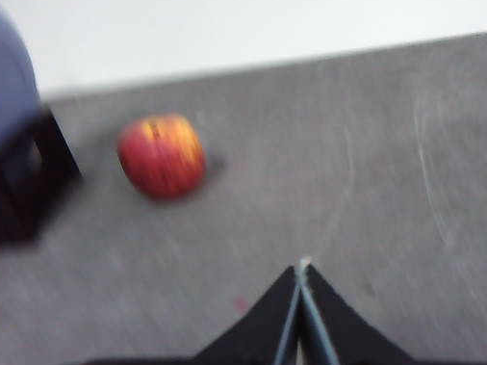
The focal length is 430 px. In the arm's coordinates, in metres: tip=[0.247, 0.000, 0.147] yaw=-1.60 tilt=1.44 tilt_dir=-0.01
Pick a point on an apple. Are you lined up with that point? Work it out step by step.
Apple: pixel (162, 153)
Spot straight below the gripper: below the picture
Gap right in the picture ≈ -0.132 m
Gap up in the picture ≈ 0.252 m
Picture right, in the arm's axes = (cos(yaw), sin(yaw)) = (cos(-1.60), sin(-1.60)) = (-0.029, -1.000)
Picture up, in the arm's axes = (-sin(yaw), cos(yaw)) = (1.000, -0.029)
Move = gap right × picture right + gap up × picture up = -0.132 × (-0.029, -1.000) + 0.252 × (1.000, -0.029) = (0.256, 0.125) m
Goal = tip + move = (0.247, 0.000) + (0.256, 0.125) = (0.503, 0.125) m
Length of the move = √(0.256² + 0.125²) = 0.285 m
Lined up (within 0.02 m)? 0.285 ≥ 0.02, so no
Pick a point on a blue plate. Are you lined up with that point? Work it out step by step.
Blue plate: pixel (8, 78)
Spot straight below the gripper: below the picture
Gap right in the picture ≈ -0.265 m
Gap up in the picture ≈ 0.288 m
Picture right, in the arm's axes = (cos(yaw), sin(yaw)) = (cos(-1.60), sin(-1.60)) = (-0.029, -1.000)
Picture up, in the arm's axes = (-sin(yaw), cos(yaw)) = (1.000, -0.029)
Move = gap right × picture right + gap up × picture up = -0.265 × (-0.029, -1.000) + 0.288 × (1.000, -0.029) = (0.296, 0.257) m
Goal = tip + move = (0.247, 0.000) + (0.296, 0.257) = (0.543, 0.257) m
Length of the move = √(0.296² + 0.257²) = 0.392 m
Lined up (within 0.02 m)? 0.392 ≥ 0.02, so no
